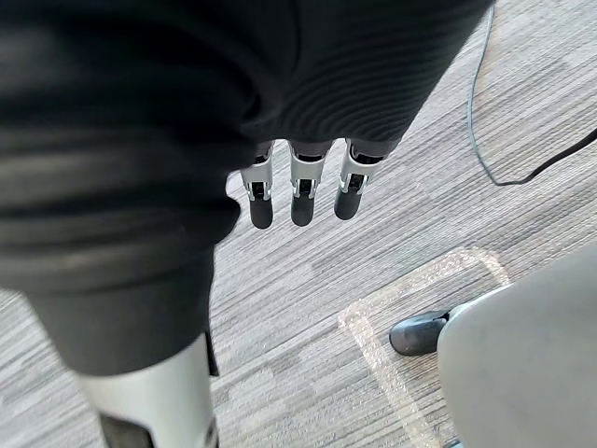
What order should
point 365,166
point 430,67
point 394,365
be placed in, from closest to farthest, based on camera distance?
point 430,67, point 365,166, point 394,365

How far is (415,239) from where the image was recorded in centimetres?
55.6

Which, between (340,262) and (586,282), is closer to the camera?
(586,282)

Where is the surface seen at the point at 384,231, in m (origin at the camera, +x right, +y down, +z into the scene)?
(0.193, -0.008, 0.576)

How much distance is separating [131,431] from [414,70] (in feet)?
0.336

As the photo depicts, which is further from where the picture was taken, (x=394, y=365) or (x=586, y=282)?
(x=394, y=365)

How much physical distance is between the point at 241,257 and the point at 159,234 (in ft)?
2.036

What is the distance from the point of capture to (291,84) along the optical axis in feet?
0.204

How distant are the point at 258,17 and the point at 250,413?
0.676 m

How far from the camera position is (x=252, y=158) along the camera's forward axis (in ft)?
0.214

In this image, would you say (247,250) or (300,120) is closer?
(300,120)

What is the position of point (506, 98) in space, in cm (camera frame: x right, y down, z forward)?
(43.5, -27.7, 55.9)

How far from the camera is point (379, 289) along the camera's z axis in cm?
55.6

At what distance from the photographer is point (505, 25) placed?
58.8 cm

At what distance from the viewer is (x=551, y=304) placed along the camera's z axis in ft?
0.543

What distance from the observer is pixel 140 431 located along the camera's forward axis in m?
0.062

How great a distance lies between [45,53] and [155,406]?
67 mm

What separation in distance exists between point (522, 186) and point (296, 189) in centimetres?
56.0

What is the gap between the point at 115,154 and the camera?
0.043 m

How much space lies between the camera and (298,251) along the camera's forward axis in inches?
24.45

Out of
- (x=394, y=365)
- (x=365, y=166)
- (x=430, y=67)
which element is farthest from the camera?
(x=394, y=365)

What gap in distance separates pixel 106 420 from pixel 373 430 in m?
0.580

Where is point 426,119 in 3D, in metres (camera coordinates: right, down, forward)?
(0.290, -0.247, 0.597)
